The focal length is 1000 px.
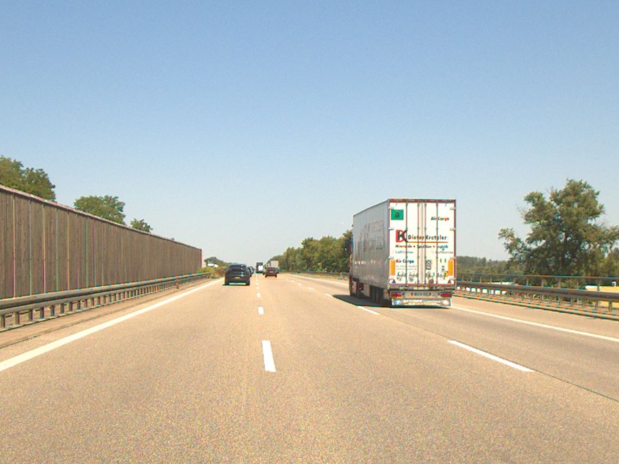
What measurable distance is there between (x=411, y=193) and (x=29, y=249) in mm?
14342

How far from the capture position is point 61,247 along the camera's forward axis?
33.9m

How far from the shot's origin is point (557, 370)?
14.6 meters

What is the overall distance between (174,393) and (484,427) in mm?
3966

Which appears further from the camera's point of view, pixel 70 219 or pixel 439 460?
pixel 70 219

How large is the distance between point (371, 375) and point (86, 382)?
3841 mm

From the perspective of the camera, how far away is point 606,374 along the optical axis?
46.1 ft

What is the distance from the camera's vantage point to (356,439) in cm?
861

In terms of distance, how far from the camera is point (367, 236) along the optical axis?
45.4 m

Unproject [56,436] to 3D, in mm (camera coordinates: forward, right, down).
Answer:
(8790, -2239, 1725)

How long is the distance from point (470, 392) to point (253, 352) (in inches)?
236

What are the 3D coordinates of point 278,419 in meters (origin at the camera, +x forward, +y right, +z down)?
(9.85, -0.31, 1.77)

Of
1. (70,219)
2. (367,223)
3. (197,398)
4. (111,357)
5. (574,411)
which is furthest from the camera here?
(367,223)

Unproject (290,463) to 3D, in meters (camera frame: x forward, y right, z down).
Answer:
(7.69, -0.15, 1.71)

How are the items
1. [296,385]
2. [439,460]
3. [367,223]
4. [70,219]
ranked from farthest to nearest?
[367,223], [70,219], [296,385], [439,460]

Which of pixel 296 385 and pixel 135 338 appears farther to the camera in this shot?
pixel 135 338

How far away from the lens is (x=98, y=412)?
10230 mm

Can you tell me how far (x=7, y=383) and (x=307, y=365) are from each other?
180 inches

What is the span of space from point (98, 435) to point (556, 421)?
4394mm

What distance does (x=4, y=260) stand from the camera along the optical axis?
26.2 meters

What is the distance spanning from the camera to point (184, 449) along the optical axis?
8104 millimetres

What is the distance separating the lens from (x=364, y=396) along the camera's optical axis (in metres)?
11.7

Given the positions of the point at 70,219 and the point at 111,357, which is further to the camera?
the point at 70,219
